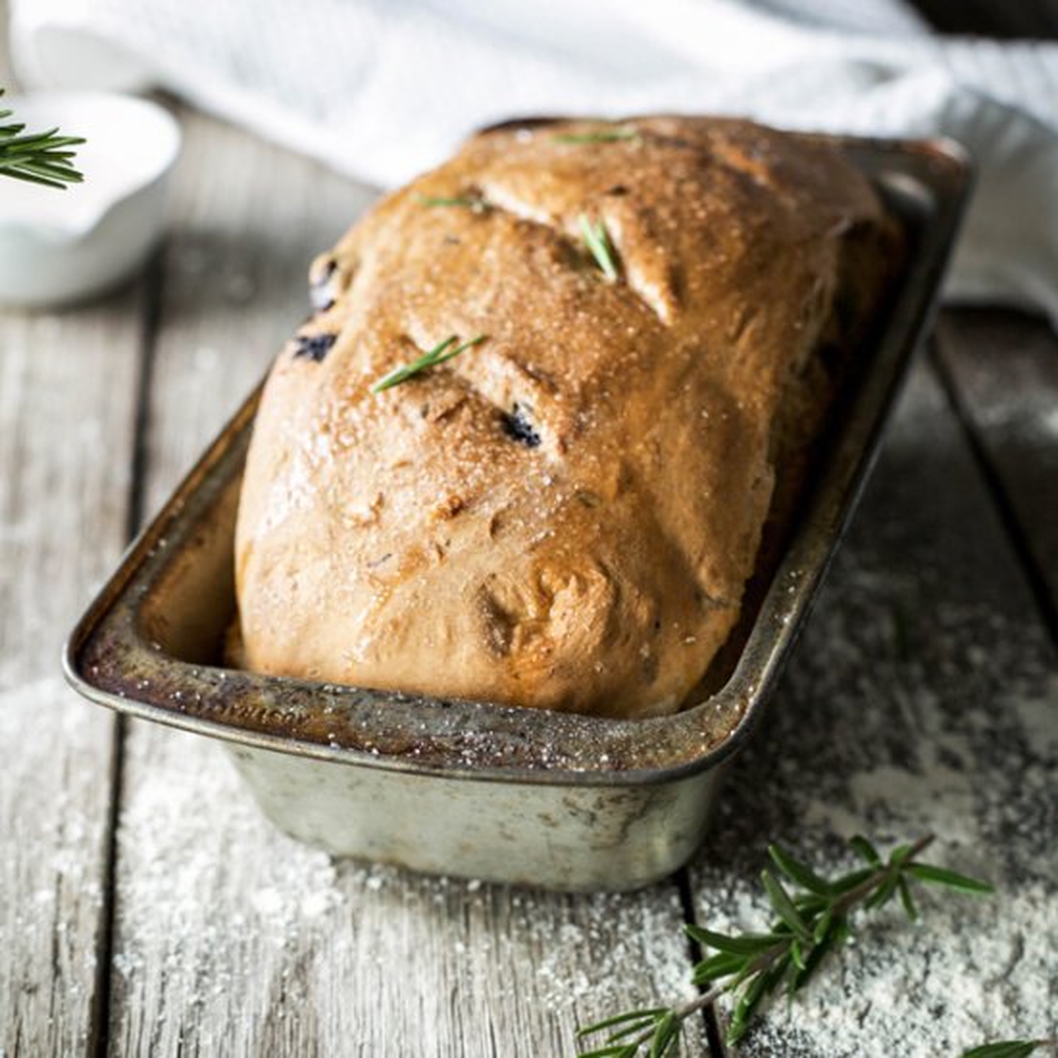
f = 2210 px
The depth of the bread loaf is 45.3 cm.
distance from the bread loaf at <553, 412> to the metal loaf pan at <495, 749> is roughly 7.4 cm
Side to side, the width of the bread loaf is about 11.3 cm.
